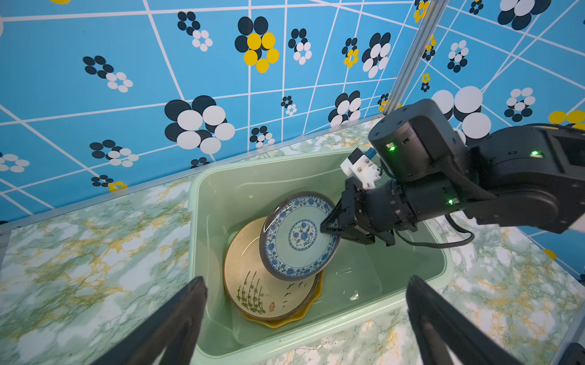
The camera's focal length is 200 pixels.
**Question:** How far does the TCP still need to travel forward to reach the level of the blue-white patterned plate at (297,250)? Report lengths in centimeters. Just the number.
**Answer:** 19.8

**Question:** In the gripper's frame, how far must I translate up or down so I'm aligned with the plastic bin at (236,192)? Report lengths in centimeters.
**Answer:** down 11.8

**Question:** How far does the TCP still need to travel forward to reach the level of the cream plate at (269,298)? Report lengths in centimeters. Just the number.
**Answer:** 17.4

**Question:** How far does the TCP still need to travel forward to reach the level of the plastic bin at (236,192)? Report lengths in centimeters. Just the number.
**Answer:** 26.6

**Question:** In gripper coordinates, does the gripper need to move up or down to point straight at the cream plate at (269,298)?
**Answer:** down

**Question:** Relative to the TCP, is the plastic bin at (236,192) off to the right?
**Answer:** no

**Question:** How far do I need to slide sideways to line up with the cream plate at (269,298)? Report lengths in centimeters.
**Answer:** left 6.1

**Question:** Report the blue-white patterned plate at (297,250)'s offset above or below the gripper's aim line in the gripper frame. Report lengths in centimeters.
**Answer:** down 18.8

